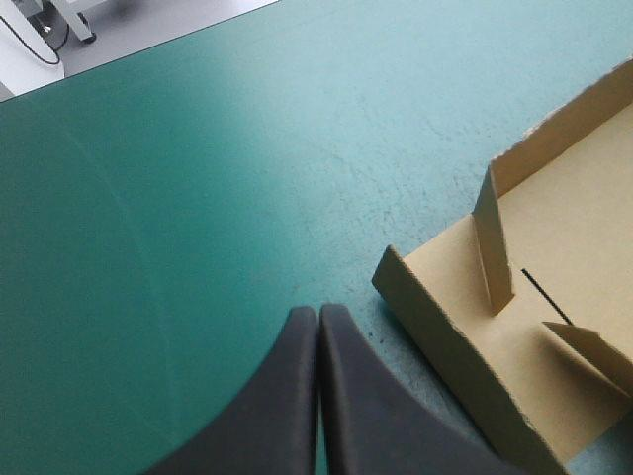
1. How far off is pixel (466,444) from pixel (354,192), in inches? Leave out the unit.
16.3
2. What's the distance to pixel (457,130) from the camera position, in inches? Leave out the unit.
19.2
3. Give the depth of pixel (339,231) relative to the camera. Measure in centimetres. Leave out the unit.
45.8
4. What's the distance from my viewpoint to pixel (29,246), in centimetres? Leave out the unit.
50.6
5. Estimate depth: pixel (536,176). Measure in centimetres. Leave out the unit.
44.8
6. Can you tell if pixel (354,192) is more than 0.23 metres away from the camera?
yes
